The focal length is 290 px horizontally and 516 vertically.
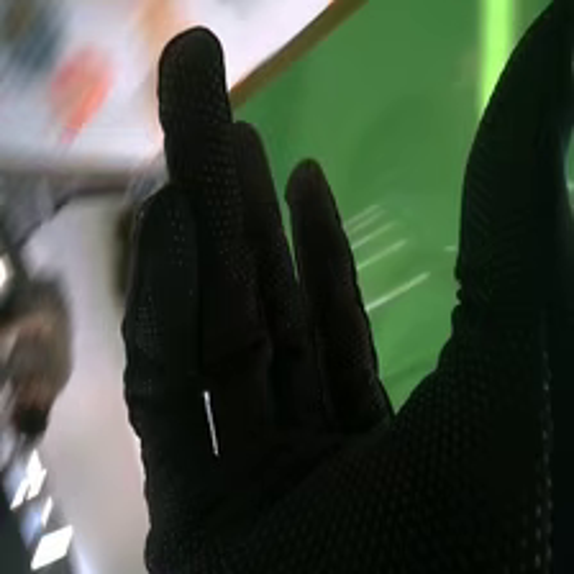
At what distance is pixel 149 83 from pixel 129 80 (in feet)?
0.069

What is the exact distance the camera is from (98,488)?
8.690 ft

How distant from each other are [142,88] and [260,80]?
0.173 meters

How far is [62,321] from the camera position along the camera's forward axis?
212.2cm

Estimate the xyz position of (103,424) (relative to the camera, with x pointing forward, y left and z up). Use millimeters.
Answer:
(2612, 1692, -712)

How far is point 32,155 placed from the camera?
0.895ft

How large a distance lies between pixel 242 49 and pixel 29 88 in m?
0.191

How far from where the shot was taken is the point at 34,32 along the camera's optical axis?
183 mm

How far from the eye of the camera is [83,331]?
8.420ft

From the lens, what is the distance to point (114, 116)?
0.968 feet

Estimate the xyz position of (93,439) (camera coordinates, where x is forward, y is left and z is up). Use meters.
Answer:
(2.622, 1.793, -0.794)

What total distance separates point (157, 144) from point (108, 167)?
0.204 feet

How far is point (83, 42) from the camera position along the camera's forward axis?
8.13 inches

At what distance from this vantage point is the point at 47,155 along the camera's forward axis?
28.5cm

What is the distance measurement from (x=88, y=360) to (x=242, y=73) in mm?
2874

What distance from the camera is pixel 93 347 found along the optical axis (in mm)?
2581

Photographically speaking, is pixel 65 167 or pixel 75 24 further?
pixel 65 167

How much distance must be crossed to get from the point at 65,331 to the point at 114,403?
0.630 meters

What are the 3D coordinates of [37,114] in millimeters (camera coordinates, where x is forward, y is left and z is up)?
(237, 208, 79)

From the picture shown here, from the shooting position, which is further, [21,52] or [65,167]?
[65,167]
